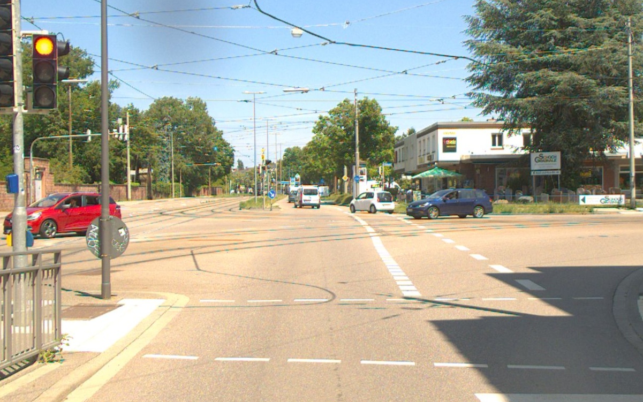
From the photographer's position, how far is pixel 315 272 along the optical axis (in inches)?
633

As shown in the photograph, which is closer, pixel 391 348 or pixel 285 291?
pixel 391 348

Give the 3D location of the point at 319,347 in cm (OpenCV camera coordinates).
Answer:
(-2, 138, 858)

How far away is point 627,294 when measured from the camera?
12.5 metres

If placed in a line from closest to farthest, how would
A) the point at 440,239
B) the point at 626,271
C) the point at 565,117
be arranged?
the point at 626,271, the point at 440,239, the point at 565,117

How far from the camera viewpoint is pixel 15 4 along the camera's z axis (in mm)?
9467

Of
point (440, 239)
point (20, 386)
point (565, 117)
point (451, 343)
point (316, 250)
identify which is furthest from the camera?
point (565, 117)

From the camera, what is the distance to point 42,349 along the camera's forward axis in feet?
24.8

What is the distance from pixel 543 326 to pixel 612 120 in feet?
188

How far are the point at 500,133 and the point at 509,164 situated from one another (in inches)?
397

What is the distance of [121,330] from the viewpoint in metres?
9.58

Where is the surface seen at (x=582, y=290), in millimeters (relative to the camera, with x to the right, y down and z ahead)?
(3932, 1286, 12953)

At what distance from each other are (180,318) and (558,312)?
15.4 ft

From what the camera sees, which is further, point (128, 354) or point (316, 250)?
point (316, 250)

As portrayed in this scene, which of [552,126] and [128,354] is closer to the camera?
[128,354]

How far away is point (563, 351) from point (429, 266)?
8.80 m

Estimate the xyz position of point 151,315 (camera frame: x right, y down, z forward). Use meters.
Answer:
(-2.11, 1.34, 10.75)

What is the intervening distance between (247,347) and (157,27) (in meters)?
31.4

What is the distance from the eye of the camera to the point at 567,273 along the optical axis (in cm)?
1542

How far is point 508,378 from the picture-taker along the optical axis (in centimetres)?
726

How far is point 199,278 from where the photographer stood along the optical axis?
15163 mm

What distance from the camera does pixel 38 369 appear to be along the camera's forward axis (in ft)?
23.8

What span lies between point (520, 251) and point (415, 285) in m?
7.76
